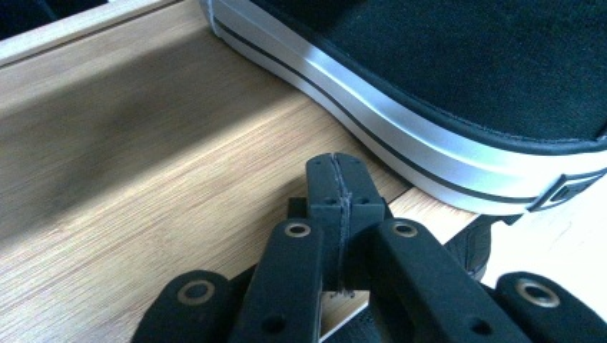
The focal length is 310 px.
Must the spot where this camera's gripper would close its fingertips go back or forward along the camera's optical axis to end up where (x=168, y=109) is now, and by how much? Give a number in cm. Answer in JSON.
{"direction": "forward", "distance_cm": 3.3}

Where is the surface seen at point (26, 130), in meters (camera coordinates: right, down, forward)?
(-0.128, -0.019, 0.143)

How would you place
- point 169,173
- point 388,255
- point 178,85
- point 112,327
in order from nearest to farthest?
1. point 388,255
2. point 112,327
3. point 169,173
4. point 178,85

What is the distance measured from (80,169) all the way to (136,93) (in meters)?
0.046

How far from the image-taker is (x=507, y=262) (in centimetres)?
27.4

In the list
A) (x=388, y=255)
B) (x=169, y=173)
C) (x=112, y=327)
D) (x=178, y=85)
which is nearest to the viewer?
(x=388, y=255)

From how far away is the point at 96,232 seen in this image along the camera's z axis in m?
0.112

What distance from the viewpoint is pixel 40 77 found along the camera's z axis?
164 millimetres

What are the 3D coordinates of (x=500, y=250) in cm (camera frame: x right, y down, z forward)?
(18.1, 7.3, 28.1)

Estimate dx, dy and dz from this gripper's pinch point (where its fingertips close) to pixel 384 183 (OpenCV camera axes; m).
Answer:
(0.024, -0.001, 0.017)

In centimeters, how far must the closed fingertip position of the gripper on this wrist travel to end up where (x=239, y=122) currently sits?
5.4

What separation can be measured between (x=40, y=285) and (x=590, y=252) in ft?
1.267

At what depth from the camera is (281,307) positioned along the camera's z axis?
0.051 m

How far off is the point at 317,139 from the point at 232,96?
0.158 feet

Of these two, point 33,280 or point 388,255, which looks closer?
point 388,255

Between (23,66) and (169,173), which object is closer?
(169,173)

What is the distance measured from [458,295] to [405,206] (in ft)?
0.230

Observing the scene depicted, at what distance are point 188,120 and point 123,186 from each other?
1.54 inches

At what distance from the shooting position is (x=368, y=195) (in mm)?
79

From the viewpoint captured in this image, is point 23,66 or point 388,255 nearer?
point 388,255

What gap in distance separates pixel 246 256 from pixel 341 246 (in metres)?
0.039

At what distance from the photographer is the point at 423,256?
0.062 m

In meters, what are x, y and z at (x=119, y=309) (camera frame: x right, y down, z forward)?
(-0.057, 0.043, 0.096)

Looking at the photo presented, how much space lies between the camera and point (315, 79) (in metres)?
0.135

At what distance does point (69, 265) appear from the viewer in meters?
0.106

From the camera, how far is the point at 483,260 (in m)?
0.223

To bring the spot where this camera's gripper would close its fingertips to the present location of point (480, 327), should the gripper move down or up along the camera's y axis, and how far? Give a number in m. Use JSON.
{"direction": "down", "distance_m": 0.017}
